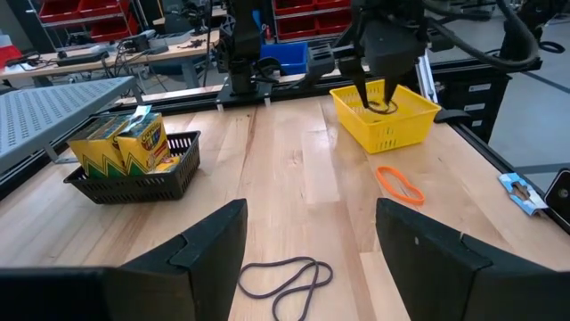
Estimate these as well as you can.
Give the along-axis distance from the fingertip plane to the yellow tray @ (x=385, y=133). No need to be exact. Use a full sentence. Measured along the approach axis, the fingertips are short of the yellow tray @ (x=385, y=133) by 0.30 metres.
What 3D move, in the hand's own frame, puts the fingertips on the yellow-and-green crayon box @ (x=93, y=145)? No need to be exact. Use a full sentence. The TCP reaches the yellow-and-green crayon box @ (x=93, y=145) after a tool-frame translation of 0.25 metres left, 0.05 metres down and 0.24 metres forward.
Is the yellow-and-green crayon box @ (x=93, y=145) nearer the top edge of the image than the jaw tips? Yep.
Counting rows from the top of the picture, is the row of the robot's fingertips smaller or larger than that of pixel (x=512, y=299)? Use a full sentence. The row number is smaller for the robot's fingertips.
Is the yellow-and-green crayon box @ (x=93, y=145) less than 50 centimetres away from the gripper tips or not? yep
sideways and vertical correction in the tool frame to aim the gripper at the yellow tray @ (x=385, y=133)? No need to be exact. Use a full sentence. Aligning the claw with the yellow tray @ (x=385, y=133) in the end effector's frame takes 0.13 metres right and 0.04 metres down.
